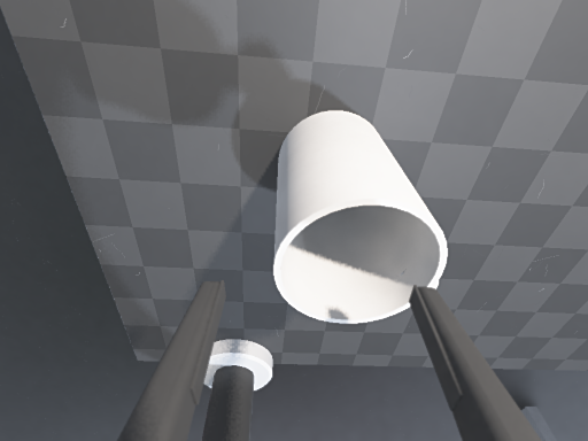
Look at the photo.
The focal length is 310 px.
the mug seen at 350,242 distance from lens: 21.5 cm
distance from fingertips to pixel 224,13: 16.4 cm
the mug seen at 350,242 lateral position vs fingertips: 2.9 cm right
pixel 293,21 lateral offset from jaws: 1.1 cm left
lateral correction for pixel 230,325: Left
